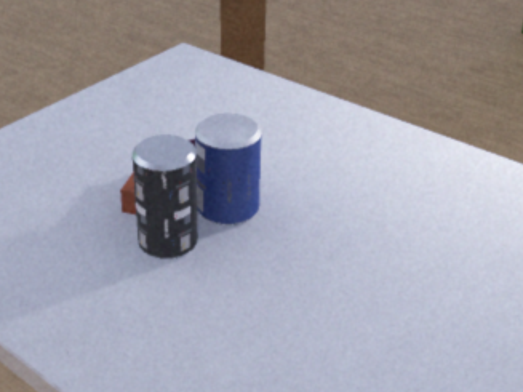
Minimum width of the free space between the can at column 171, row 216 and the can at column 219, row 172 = 2 centimeters
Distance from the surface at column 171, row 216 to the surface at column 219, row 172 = 8 centimeters
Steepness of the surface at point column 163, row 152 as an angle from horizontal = 0 degrees
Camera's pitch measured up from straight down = 54 degrees
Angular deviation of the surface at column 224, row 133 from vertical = 90 degrees
